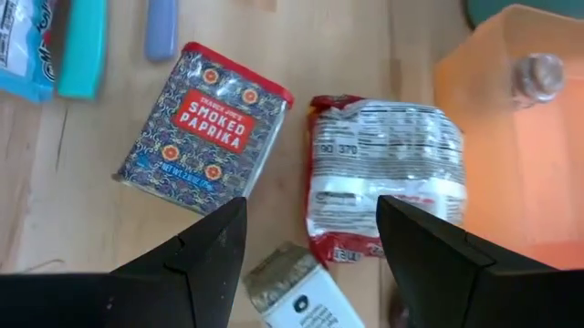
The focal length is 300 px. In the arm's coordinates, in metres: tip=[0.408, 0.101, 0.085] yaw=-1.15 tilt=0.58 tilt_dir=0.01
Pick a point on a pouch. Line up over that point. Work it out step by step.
Pouch: at (384, 173)
Spot straight below the gripper: (270, 212)
Error right in the picture ~ 0.067 m
Error up in the picture ~ 0.024 m
Picture right, in the arm's axes = (cos(yaw), sin(yaw)) = (cos(-1.15), sin(-1.15)) = (0.408, -0.913)
Picture up, in the arm's axes = (-sin(yaw), cos(yaw)) = (0.913, 0.408)
Move = error right * picture right + error up * picture up = 0.067 * (0.408, -0.913) + 0.024 * (0.913, 0.408) = (0.049, -0.051) m
New position = tip + move = (0.408, 0.101) + (0.049, -0.051) = (0.457, 0.050) m
Length of the move = sqrt(0.049**2 + (-0.051)**2) = 0.071 m
Lined up before moving (within 0.02 m)? 0.071 >= 0.02, so no
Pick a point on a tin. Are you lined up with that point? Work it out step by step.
Tin: at (204, 118)
Spot straight below the gripper: (270, 212)
Error right in the picture ~ -0.044 m
Error up in the picture ~ 0.047 m
Picture right, in the arm's axes = (cos(yaw), sin(yaw)) = (cos(-1.15), sin(-1.15)) = (0.408, -0.913)
Picture up, in the arm's axes = (-sin(yaw), cos(yaw)) = (0.913, 0.408)
Move = error right * picture right + error up * picture up = -0.044 * (0.408, -0.913) + 0.047 * (0.913, 0.408) = (0.025, 0.059) m
New position = tip + move = (0.408, 0.101) + (0.025, 0.059) = (0.433, 0.160) m
Length of the move = sqrt(0.025**2 + 0.059**2) = 0.064 m
Lined up (within 0.02 m)? 0.064 >= 0.02, so no
